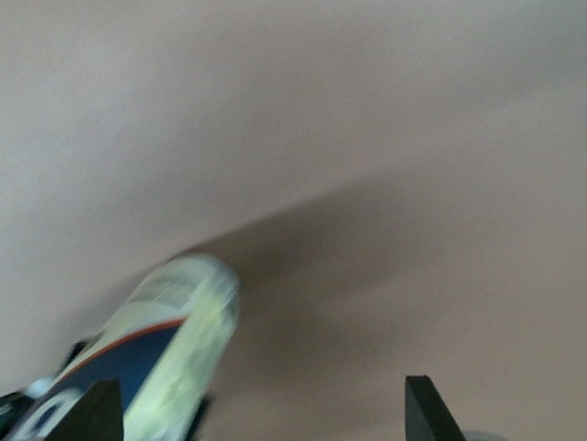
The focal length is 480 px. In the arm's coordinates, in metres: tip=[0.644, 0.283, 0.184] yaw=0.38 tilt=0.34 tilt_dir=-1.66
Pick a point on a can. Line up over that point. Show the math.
Can: at (163, 369)
Spot straight below the gripper: (320, 187)
Gap right in the image ≈ -0.073 m
Gap up in the image ≈ -0.064 m
Image right, in the arm's axes = (cos(yaw), sin(yaw)) = (cos(0.38), sin(0.38)) = (0.929, 0.371)
Image up, in the arm's axes = (-sin(yaw), cos(yaw)) = (-0.371, 0.929)
Move = gap right × image right + gap up × image up = -0.073 × (0.929, 0.371) + (-0.064) × (-0.371, 0.929) = (-0.044, -0.087) m
Goal = tip + move = (0.644, 0.283) + (-0.044, -0.087) = (0.600, 0.196) m
Distance to move = √((-0.044)² + (-0.087)²) = 0.097 m
Already lined up (within 0.02 m)? 0.097 ≥ 0.02, so no
